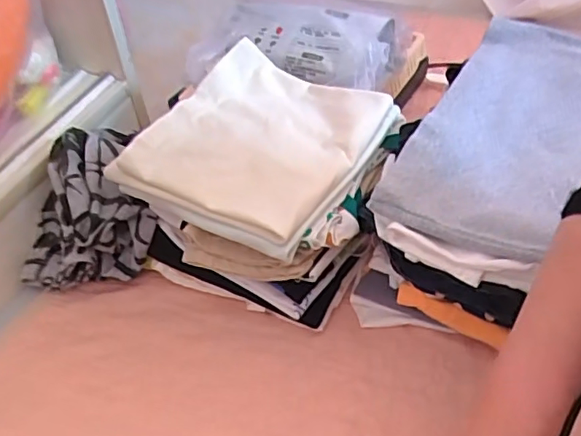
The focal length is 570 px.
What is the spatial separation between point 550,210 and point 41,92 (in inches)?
20.36

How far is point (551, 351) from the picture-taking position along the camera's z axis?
0.305 metres

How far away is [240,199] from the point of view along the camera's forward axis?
1.545 feet

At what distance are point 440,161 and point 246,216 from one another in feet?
0.574

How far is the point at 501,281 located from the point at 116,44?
481 mm

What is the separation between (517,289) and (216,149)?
0.275 metres

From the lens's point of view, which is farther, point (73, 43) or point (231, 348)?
point (73, 43)

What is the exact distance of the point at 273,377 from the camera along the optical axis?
0.504 metres

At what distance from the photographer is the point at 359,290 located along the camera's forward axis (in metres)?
0.553

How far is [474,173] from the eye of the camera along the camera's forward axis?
49.2 cm

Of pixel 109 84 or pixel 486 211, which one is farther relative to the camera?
pixel 109 84

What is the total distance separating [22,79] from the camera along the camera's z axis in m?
0.603

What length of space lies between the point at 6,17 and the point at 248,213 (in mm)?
311

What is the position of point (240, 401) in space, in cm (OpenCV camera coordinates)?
(-4.3, 15.7, 49.0)

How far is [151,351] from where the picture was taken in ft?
1.740

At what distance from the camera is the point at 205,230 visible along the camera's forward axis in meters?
0.486

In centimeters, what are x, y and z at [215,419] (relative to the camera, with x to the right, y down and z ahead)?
(-6.3, 16.9, 47.9)

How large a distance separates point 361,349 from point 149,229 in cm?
23.2

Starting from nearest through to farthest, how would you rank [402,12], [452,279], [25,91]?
[452,279], [25,91], [402,12]

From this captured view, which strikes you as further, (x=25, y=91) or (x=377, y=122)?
(x=25, y=91)

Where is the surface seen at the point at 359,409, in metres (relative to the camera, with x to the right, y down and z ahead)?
(0.058, 0.160, 0.477)

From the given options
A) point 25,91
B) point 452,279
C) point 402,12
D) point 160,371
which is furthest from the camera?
point 402,12

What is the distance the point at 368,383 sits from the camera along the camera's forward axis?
0.493m
